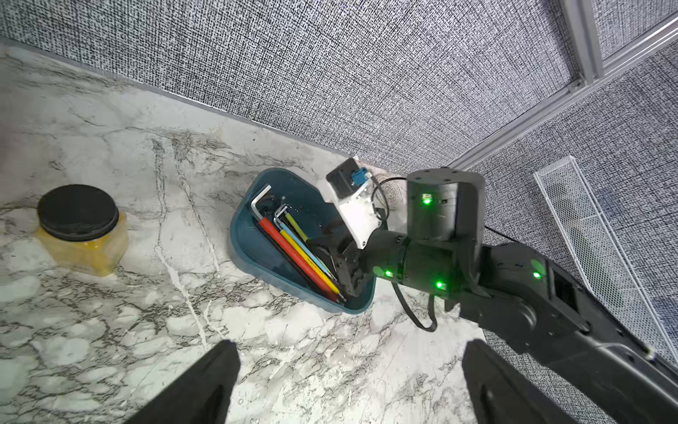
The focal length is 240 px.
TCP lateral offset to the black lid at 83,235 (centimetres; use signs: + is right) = -20.5
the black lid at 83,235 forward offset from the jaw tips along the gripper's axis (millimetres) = 96
